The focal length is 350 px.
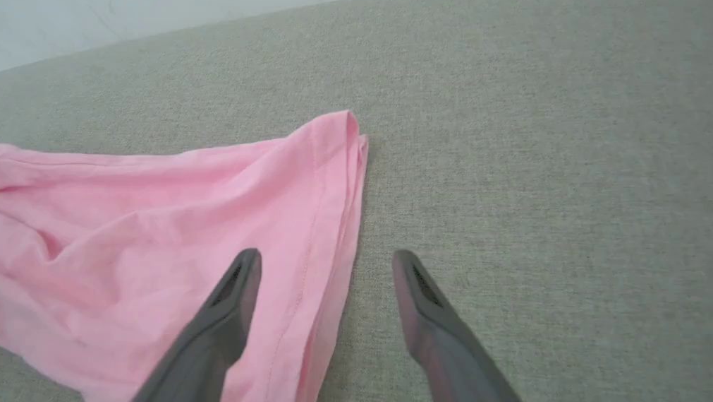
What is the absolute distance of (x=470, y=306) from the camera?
158mm

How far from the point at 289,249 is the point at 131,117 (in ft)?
0.700

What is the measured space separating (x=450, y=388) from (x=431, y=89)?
20.7cm

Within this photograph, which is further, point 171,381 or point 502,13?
point 502,13

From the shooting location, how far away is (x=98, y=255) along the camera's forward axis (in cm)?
17.4

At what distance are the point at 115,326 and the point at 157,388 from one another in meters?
0.128

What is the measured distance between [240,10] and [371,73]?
37.9 cm

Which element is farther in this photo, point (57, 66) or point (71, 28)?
point (71, 28)

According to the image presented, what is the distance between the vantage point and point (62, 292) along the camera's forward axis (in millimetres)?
166

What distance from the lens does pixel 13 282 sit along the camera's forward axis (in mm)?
165

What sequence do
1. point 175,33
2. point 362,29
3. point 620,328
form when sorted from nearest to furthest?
point 620,328, point 362,29, point 175,33

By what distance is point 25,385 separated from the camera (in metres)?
0.172

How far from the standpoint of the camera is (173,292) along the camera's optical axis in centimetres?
16.1

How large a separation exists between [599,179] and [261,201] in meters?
0.175

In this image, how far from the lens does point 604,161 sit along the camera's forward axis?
190mm

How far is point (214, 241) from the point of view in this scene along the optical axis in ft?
0.593

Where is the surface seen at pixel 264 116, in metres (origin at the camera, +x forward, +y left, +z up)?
(0.249, 0.067, 0.061)

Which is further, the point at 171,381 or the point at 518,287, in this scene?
the point at 518,287

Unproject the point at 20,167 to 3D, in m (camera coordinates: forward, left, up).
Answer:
(0.215, 0.229, 0.024)

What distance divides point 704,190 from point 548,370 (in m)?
0.122

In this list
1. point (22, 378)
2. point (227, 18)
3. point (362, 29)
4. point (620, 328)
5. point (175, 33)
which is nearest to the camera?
point (620, 328)

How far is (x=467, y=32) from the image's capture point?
27.7 cm

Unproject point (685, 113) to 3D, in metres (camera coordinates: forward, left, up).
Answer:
(0.204, -0.185, 0.049)
